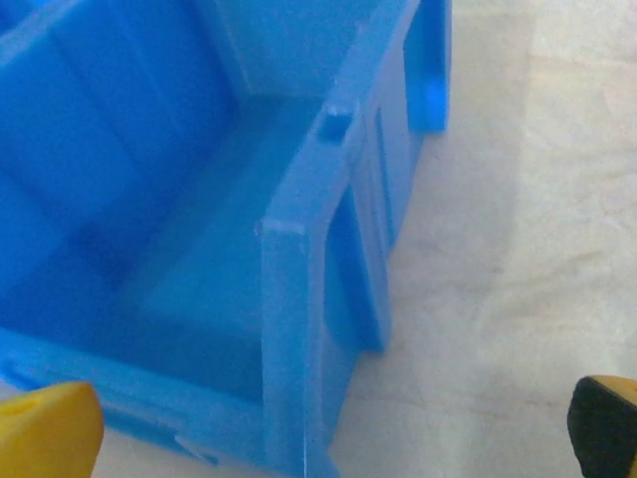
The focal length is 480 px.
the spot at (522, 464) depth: 6 inches.
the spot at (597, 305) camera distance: 7 inches.
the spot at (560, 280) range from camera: 8 inches.
